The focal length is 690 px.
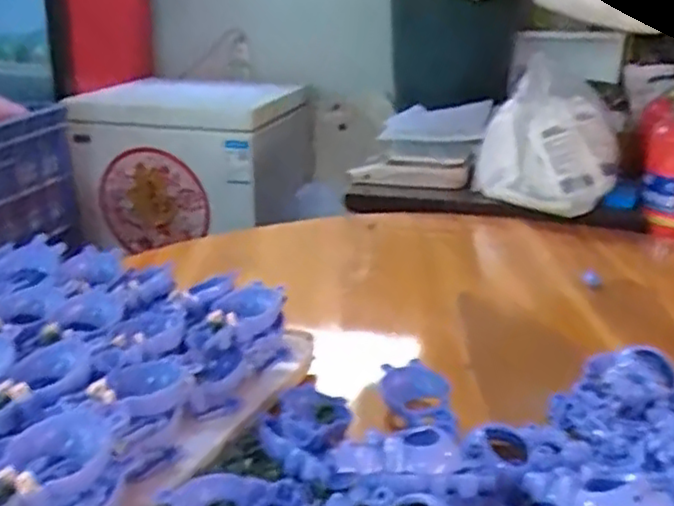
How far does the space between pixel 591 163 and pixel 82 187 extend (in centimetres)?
128.2

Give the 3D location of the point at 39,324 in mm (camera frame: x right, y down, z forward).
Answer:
(-247, 59, 573)

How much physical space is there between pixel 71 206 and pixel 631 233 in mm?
1375

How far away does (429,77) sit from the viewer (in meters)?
1.829

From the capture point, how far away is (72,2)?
5.568ft

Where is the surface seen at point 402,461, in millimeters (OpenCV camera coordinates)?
(43, 136, 452)

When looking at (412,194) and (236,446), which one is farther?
(412,194)

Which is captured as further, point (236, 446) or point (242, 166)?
point (242, 166)

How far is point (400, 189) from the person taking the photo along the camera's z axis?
4.164 ft

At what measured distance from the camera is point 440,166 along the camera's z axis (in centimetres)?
126.9

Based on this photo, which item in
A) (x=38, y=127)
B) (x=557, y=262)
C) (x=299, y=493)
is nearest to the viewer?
(x=299, y=493)

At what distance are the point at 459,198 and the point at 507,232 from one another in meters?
0.212

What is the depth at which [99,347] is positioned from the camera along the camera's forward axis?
52.1 centimetres

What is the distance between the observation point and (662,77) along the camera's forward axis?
133.9 cm

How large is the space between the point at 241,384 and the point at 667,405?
1.195 ft

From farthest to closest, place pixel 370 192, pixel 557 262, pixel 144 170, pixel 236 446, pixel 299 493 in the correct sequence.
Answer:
1. pixel 144 170
2. pixel 370 192
3. pixel 557 262
4. pixel 236 446
5. pixel 299 493

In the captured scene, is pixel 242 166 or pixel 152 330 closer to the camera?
pixel 152 330

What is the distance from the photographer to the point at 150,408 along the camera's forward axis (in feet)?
1.582

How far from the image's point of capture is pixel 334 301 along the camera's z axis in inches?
32.82

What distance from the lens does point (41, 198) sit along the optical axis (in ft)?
5.614

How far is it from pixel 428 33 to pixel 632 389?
132.1 centimetres

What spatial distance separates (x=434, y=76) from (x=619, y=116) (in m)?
0.570

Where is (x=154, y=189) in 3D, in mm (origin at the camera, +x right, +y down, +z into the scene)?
(-480, -167, 1816)
